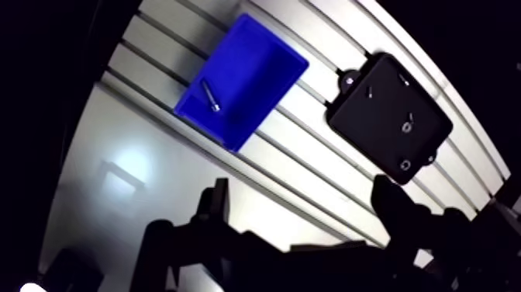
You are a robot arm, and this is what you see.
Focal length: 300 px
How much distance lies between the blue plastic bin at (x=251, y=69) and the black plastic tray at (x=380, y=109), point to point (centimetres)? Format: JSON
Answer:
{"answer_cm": 21.2}
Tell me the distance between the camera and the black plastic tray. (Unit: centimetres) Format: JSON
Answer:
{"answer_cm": 43.8}
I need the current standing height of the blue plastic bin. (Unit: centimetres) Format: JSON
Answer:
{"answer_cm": 6.1}
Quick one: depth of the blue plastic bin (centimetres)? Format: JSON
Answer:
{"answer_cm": 41.7}
